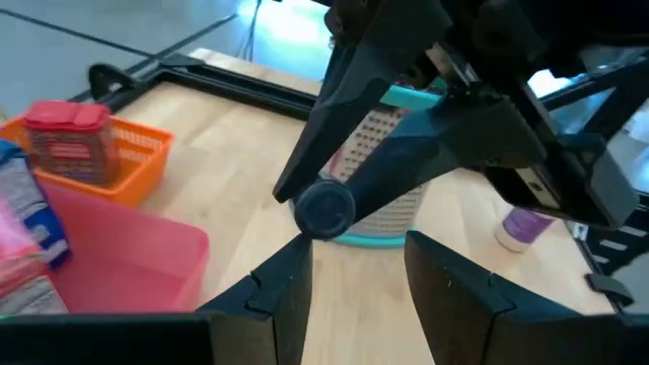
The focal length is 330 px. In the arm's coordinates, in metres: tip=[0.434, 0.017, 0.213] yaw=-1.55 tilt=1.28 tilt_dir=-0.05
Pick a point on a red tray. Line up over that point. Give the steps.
Red tray: pixel (132, 272)
Going straight down, the gripper lands at: (357, 243)
Offset right in the picture ≈ -0.150 m
Offset up in the picture ≈ 0.118 m, after correcting for the viewing angle (in raw pixels, the point is below the landing spot)
Picture right, in the arm's axes = (cos(yaw), sin(yaw)) = (cos(-1.55), sin(-1.55)) = (0.021, -1.000)
Picture up, in the arm's axes = (-sin(yaw), cos(yaw)) = (1.000, 0.021)
Move = offset right · picture right + offset up · picture up = -0.150 · (0.021, -1.000) + 0.118 · (1.000, 0.021) = (0.115, 0.152) m
Target = tip + move = (0.434, 0.017) + (0.115, 0.152) = (0.549, 0.169) m
Distance to move = √(0.115² + 0.152²) = 0.191 m
Lined up before moving (within 0.02 m)? 0.191 ≥ 0.02, so no
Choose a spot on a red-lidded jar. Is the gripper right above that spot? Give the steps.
Red-lidded jar: pixel (66, 126)
Going straight down, the gripper lands at: (357, 243)
Offset right in the picture ≈ -0.244 m
Offset up in the picture ≈ 0.211 m
Picture right, in the arm's axes = (cos(yaw), sin(yaw)) = (cos(-1.55), sin(-1.55)) = (0.021, -1.000)
Picture up, in the arm's axes = (-sin(yaw), cos(yaw)) = (1.000, 0.021)
Move = offset right · picture right + offset up · picture up = -0.244 · (0.021, -1.000) + 0.211 · (1.000, 0.021) = (0.206, 0.248) m
Target = tip + move = (0.434, 0.017) + (0.206, 0.248) = (0.640, 0.265) m
Distance to move = √(0.206² + 0.248²) = 0.322 m
Lined up (within 0.02 m)? 0.322 ≥ 0.02, so no
